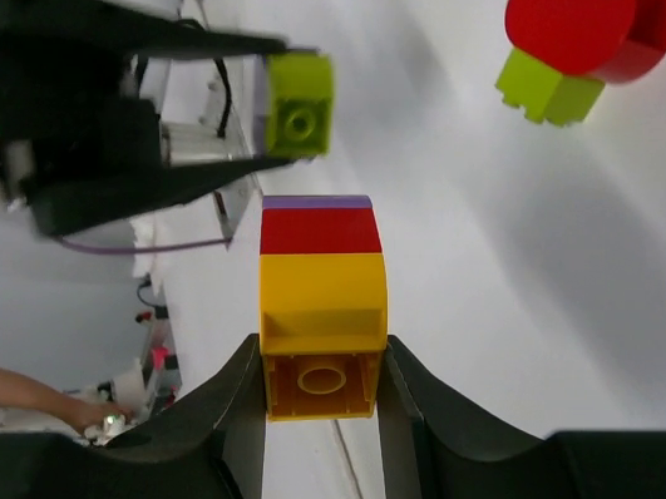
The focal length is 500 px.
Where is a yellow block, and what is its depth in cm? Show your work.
Location: (321, 301)
Edge pixels: (259, 305), (386, 303)
Apparent size = √((386 − 259)² + (305 − 303)²) = 127 px
Actual size ≈ 3.1 cm
Depth = focal length × actual size / apparent size = 500 × 3.1 / 127 = 12.2 cm
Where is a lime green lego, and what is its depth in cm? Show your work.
Location: (553, 97)
Edge pixels: (501, 76), (590, 110)
Apparent size = √((590 − 501)² + (110 − 76)²) = 95 px
Actual size ≈ 4.3 cm
Depth = focal length × actual size / apparent size = 500 × 4.3 / 95 = 22.6 cm
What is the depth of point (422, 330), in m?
0.335
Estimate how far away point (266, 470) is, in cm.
58.8
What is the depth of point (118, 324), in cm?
162.9
